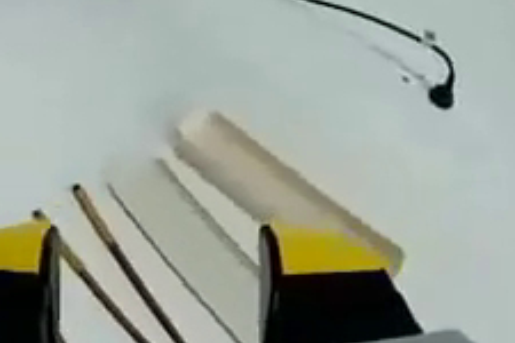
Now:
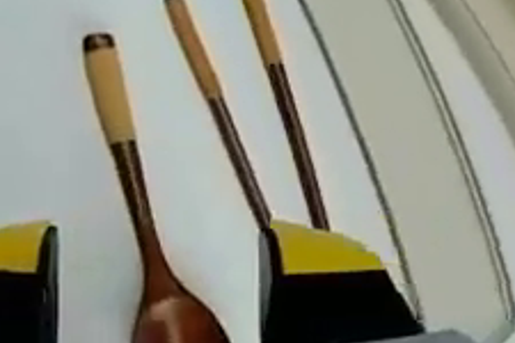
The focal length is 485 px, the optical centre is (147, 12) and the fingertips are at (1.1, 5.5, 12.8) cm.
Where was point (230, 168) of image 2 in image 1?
[104, 309]
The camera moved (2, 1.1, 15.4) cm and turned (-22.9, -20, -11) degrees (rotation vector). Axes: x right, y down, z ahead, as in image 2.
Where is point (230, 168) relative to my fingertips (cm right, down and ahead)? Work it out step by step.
Match in image 1: (104, 309)
Lens distortion: too large to triangulate
Depth by eye ≈ 20.4 cm
Right of the camera ≈ 3.6 cm
Down from the camera ≈ 6.9 cm
From the fingertips = (right, down, depth) − fingertips = (3.6, 6.9, 20.4) − (1.1, 5.5, 12.8) = (2.5, 1.4, 7.6) cm
Would closing now pinch that exact spot? no
